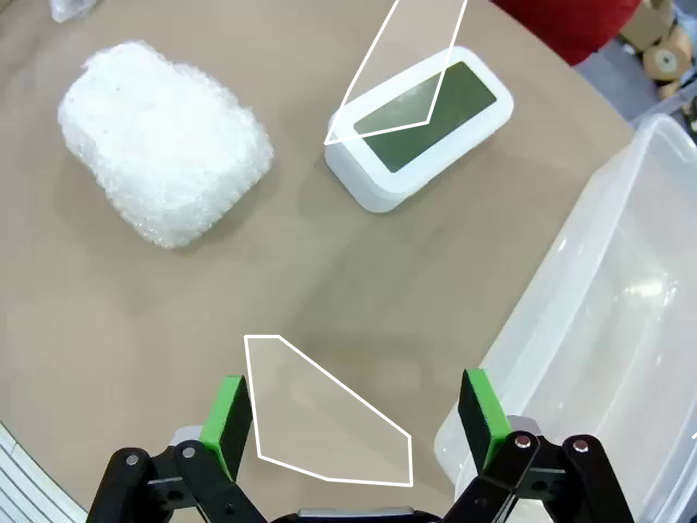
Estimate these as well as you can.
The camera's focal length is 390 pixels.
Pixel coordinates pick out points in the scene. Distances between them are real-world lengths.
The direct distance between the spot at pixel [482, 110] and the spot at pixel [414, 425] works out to 227 mm.
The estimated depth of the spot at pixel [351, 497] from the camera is 248 mm.
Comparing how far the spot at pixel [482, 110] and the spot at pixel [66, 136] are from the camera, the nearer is the spot at pixel [66, 136].
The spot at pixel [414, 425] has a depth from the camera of 262 mm.
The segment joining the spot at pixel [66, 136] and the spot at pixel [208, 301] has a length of 152 mm.
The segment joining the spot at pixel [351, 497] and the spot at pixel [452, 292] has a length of 164 mm.
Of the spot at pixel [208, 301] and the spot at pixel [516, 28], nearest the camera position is the spot at pixel [208, 301].
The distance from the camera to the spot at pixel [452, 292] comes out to 280 mm.
